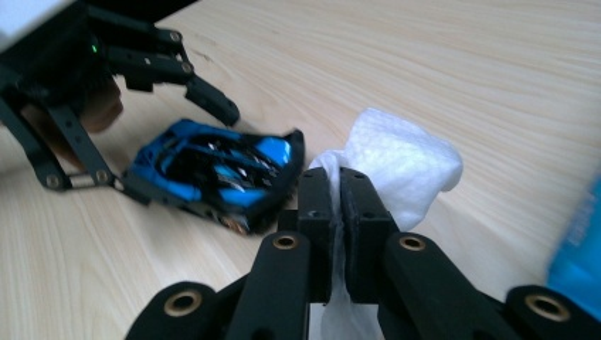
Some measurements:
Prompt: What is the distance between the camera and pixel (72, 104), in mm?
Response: 174 mm

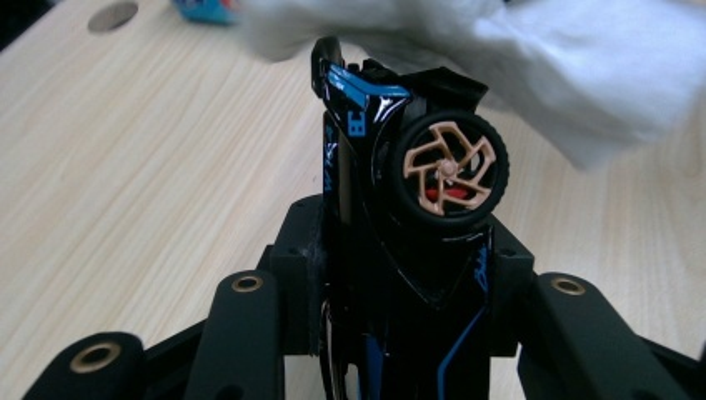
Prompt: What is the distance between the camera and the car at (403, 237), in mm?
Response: 74 mm

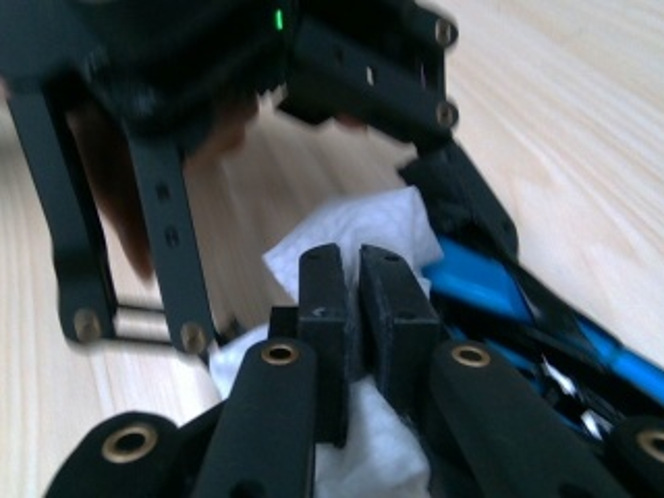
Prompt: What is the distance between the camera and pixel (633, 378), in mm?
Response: 99 mm

